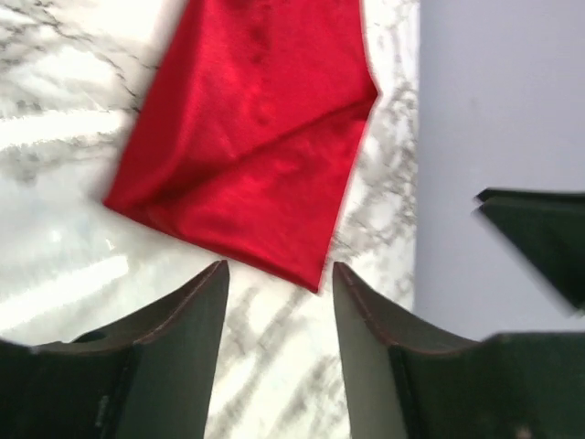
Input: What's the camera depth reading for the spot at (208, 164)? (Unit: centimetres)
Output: 21.1
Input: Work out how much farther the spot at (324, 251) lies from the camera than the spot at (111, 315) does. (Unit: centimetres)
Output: 15.8
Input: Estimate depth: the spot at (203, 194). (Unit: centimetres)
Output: 20.4
